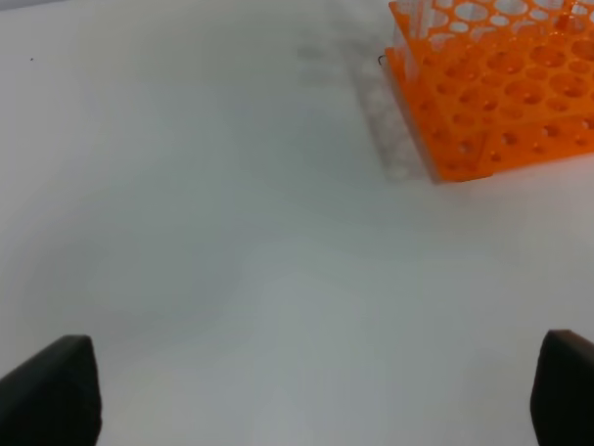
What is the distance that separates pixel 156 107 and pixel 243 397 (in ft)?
0.902

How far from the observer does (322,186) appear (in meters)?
0.447

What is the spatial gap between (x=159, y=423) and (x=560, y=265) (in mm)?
272

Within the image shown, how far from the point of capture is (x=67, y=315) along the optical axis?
379mm

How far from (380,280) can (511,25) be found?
223 mm

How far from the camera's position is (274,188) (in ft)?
1.467

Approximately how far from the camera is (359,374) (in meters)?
0.349

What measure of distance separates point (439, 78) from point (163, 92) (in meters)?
0.236

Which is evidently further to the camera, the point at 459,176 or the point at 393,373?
the point at 459,176

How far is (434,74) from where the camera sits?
17.44 inches

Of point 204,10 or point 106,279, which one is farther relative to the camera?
point 204,10

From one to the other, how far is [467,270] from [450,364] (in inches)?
2.81

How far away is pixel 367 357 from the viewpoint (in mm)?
356

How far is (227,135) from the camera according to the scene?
485mm

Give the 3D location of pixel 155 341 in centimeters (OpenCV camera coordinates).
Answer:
(-8.7, 7.3, 36.7)

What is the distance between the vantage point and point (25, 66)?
1.800 feet

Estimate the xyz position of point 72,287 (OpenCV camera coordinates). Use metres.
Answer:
(-0.147, 0.042, 0.393)

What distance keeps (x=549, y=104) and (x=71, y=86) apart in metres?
0.392

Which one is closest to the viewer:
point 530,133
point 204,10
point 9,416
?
point 9,416

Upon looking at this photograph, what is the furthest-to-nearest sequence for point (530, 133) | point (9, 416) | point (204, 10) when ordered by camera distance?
point (204, 10), point (530, 133), point (9, 416)

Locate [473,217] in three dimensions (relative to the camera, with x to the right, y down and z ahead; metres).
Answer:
(0.126, -0.004, 0.424)

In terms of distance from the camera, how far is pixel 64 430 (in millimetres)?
107

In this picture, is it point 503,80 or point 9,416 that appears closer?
point 9,416
